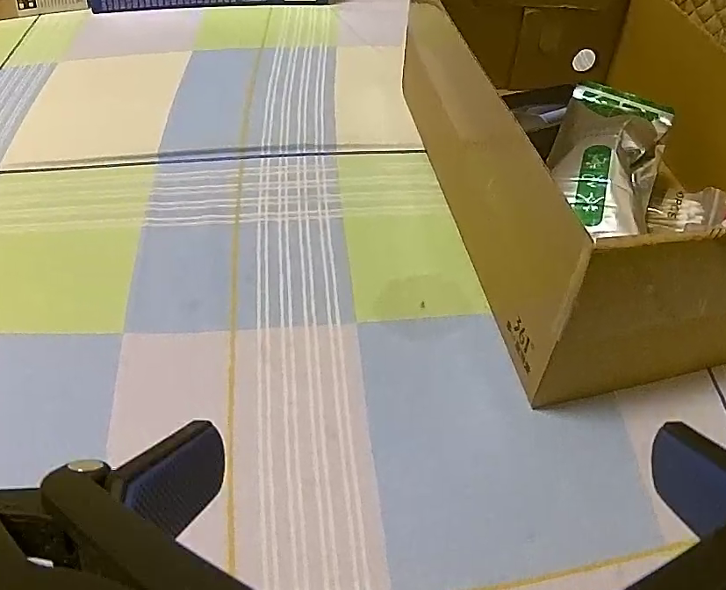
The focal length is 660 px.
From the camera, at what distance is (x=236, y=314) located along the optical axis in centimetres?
40.5

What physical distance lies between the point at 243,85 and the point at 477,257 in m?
0.290

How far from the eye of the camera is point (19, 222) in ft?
1.480

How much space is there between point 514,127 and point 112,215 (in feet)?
0.979

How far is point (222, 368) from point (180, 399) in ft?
0.105

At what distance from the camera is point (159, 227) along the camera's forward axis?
1.485ft

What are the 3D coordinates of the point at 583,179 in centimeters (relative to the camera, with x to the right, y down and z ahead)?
(13.6, -7.2, 38.8)

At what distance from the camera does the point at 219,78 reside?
58.1 cm

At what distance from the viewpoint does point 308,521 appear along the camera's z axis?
31.8 centimetres

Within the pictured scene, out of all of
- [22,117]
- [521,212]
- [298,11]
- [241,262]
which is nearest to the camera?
[521,212]

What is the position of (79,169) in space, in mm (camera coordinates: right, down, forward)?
(-232, -99, 492)

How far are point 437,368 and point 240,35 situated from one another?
43.4 centimetres

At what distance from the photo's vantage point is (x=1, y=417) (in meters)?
0.344

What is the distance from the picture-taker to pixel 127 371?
0.373 meters

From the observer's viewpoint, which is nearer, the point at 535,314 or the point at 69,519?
the point at 69,519

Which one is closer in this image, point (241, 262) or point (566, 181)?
point (566, 181)

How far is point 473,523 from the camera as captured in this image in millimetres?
319

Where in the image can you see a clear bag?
[690, 212]
